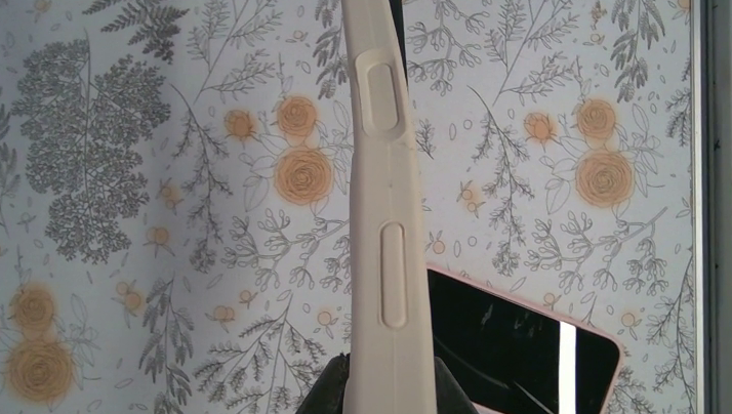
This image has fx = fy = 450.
- Say the depth of the surface at (580, 93). Round it.
- approx. 0.30 metres
- Compare the depth of the surface at (10, 92) and the case located at (384, 233). Which is farther?
- the surface at (10, 92)
- Estimate, in the real 3D scene, the distance from the surface at (10, 92) to the case located at (384, 233). Round it.
- approx. 0.35 metres
- camera to the surface at (181, 371) distance pls
Round it.
- approx. 0.29 metres
- distance from camera to the surface at (117, 201)? Round it.
- approx. 0.30 metres
- Checking: how far is the surface at (117, 201) from the surface at (181, 371)? Round it.
- approx. 0.12 metres
